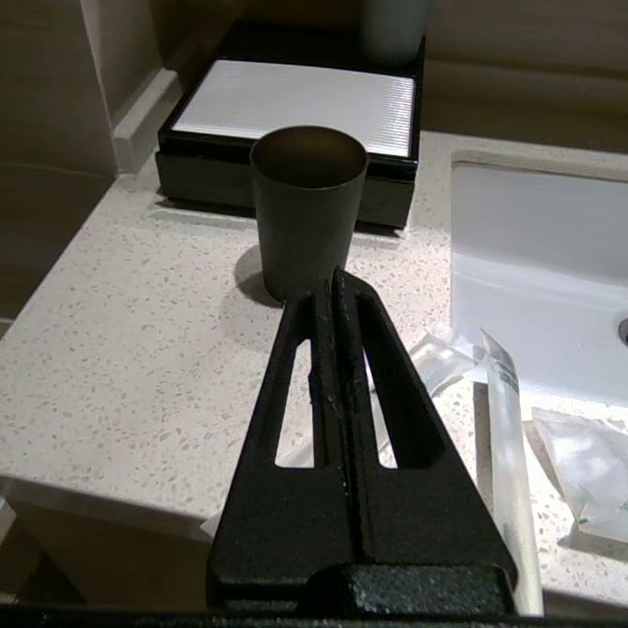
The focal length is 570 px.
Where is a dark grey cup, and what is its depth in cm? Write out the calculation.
Position in the image: (308, 210)
Endpoints: (256, 218), (359, 207)
Size in pixels = √((359 - 256)² + (218 - 207)²) = 104 px
True size ≈ 6.8 cm
Depth = focal length × true size / size in pixels = 570 × 6.8 / 104 = 37.3 cm
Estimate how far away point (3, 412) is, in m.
0.358
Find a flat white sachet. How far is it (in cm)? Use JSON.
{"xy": [607, 481], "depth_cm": 30.3}
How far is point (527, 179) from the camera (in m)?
0.584
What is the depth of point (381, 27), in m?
0.533
